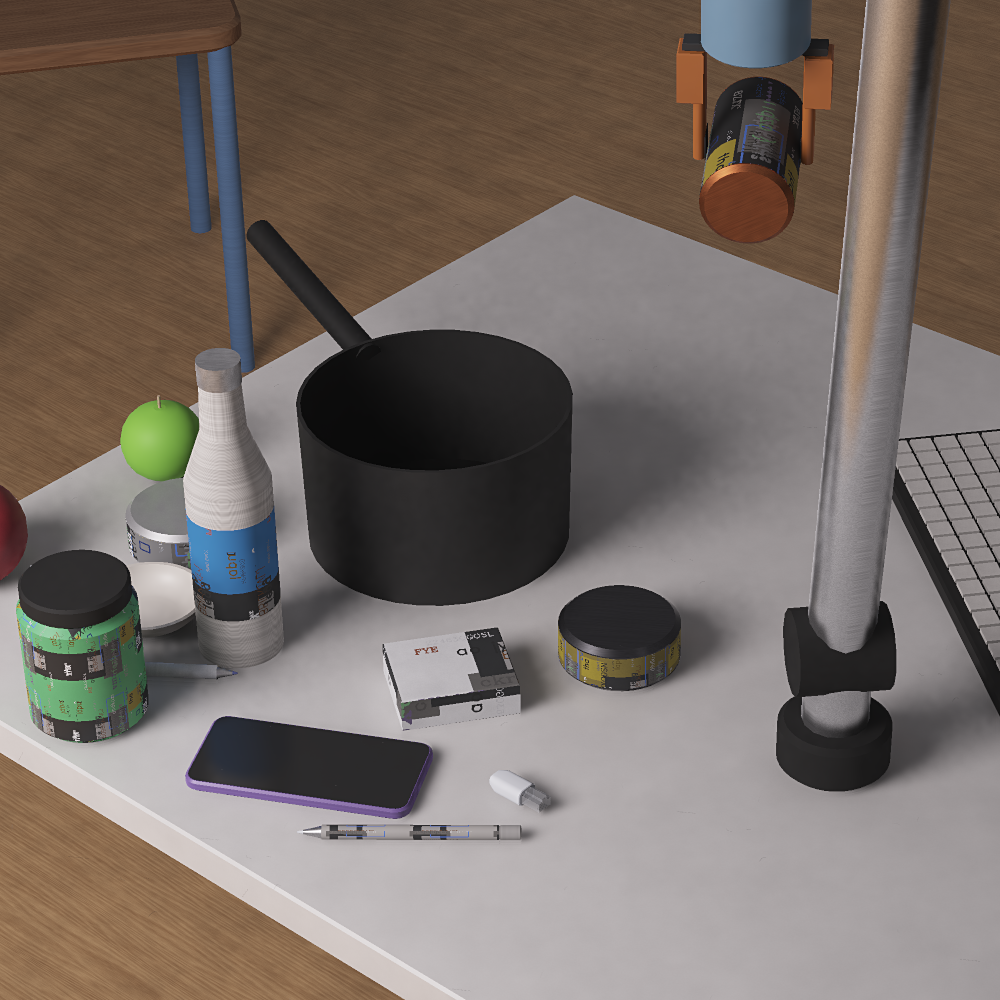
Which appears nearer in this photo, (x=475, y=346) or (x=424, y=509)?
(x=424, y=509)

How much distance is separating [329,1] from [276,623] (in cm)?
264.4

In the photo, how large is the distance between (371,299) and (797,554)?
1656 mm

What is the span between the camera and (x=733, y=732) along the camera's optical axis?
6.271 ft

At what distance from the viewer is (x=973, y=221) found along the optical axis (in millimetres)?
3820

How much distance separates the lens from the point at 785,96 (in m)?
2.024

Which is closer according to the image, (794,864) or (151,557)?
(794,864)

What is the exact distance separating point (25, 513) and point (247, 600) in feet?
0.911

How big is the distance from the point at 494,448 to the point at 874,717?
1.451 feet

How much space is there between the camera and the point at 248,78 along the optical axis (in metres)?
4.242

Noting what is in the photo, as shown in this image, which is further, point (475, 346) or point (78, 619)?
point (475, 346)

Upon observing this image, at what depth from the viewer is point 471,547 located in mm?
2016

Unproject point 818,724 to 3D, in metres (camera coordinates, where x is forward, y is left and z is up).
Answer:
(1.847, -0.206, -0.145)

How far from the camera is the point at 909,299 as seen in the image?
163.1cm

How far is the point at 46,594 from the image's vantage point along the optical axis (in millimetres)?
1869

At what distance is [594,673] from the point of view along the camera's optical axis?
6.377 ft

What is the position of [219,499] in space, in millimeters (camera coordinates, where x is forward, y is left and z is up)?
(1906, 188, 0)
